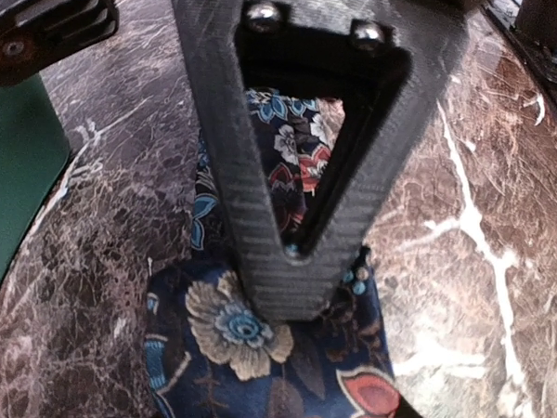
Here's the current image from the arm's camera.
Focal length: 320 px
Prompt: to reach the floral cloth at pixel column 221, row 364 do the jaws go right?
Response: no

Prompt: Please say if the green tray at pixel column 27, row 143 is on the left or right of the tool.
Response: left

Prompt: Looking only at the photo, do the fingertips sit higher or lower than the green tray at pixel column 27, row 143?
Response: lower

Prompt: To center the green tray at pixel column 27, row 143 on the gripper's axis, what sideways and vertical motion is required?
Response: 127 mm left / 63 mm up

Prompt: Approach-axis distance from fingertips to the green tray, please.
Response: 62 mm

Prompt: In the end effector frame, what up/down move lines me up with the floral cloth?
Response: 29 mm up

